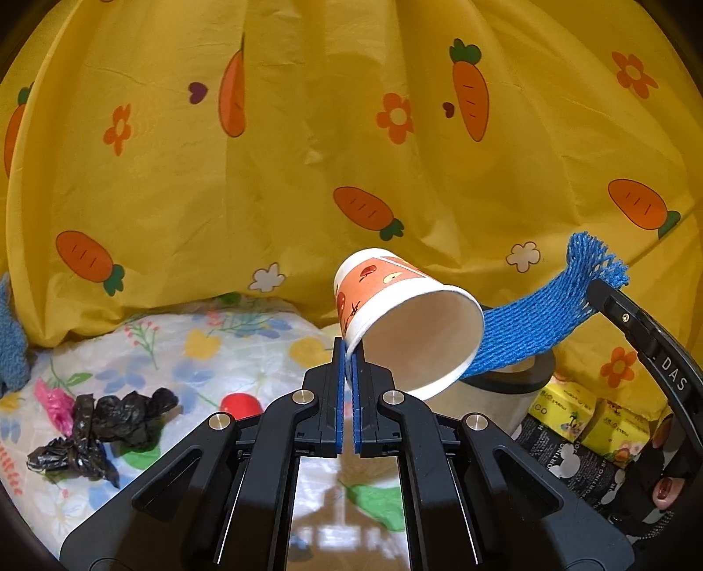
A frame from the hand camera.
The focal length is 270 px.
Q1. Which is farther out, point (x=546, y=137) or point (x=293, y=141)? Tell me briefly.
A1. Point (x=293, y=141), by depth.

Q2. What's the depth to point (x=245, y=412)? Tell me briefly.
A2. The camera is 246 millimeters from point (x=245, y=412).

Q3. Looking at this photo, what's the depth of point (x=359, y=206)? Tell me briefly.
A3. I'd estimate 543 millimeters.

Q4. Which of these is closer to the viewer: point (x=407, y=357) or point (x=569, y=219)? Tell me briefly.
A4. Point (x=407, y=357) is in front.

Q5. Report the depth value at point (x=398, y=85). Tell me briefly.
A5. Around 333 millimeters.

